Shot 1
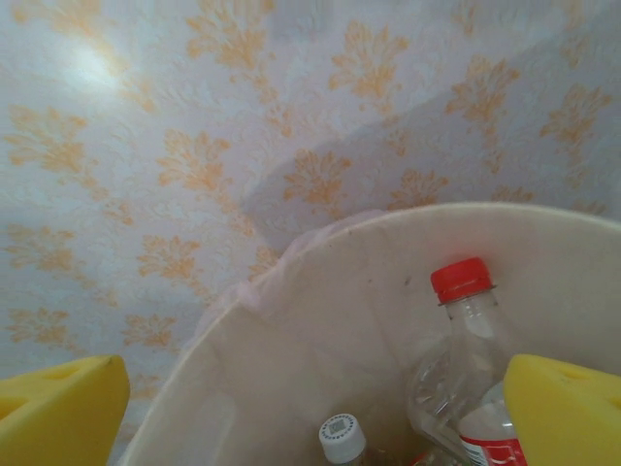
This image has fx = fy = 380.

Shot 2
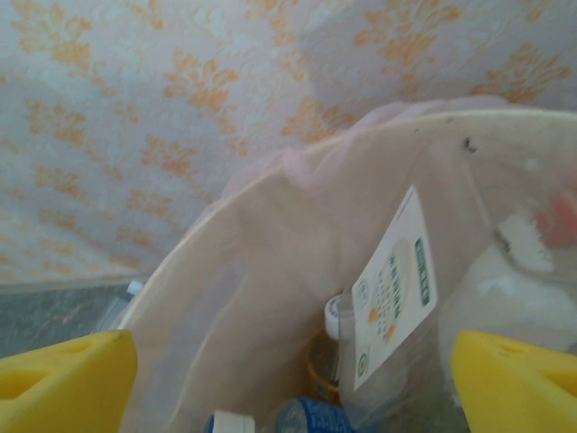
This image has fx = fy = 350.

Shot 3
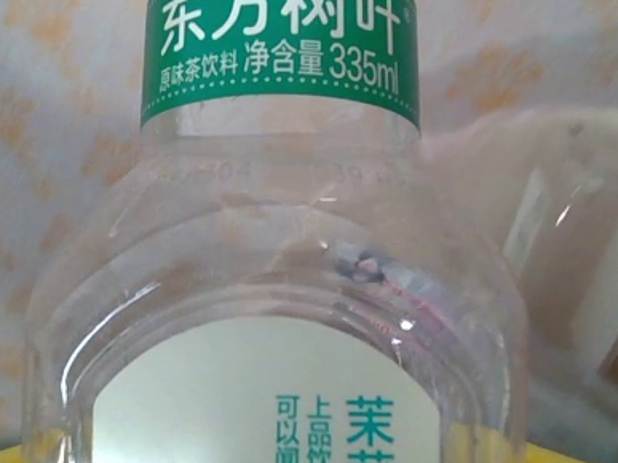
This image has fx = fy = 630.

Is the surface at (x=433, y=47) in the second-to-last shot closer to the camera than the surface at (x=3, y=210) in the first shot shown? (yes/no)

yes

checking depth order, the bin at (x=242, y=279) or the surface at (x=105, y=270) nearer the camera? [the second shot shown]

the bin at (x=242, y=279)

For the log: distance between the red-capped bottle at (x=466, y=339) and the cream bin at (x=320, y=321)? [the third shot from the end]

8.6 cm

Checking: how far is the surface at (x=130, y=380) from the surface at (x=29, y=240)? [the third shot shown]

52.3 cm

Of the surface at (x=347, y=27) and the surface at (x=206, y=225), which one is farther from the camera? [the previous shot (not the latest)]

the surface at (x=347, y=27)

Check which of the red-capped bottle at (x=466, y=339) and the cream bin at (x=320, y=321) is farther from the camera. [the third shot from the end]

the cream bin

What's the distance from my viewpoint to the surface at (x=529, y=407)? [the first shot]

8.5 cm

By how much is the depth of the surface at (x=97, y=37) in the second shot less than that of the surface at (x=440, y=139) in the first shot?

7.6 cm

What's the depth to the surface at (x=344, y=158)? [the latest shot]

7.7 cm

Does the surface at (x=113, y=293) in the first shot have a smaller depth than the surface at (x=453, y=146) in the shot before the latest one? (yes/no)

no

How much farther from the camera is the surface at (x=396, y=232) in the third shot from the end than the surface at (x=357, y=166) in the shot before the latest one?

5.4 cm

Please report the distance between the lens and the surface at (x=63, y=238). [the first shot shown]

29.5 cm

